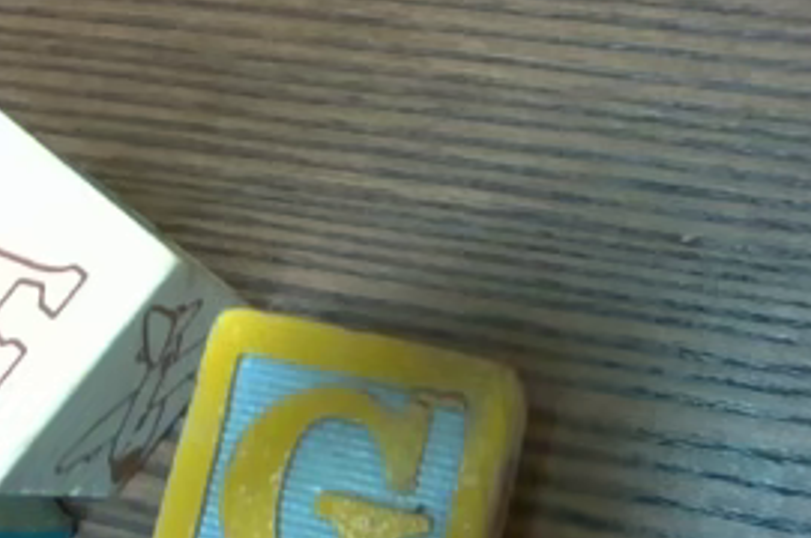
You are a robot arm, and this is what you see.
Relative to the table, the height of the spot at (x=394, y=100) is 0.0 in.
